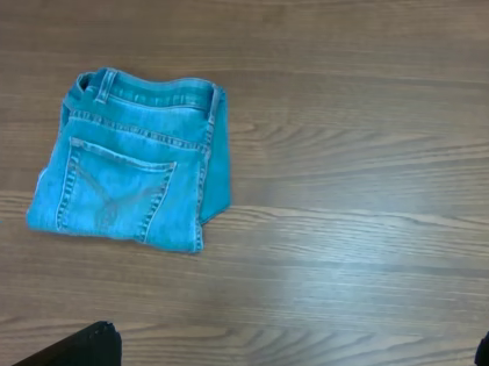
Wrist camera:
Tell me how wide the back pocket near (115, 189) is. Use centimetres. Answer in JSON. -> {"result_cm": 11.9}
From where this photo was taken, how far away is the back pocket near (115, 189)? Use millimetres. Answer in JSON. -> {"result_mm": 477}
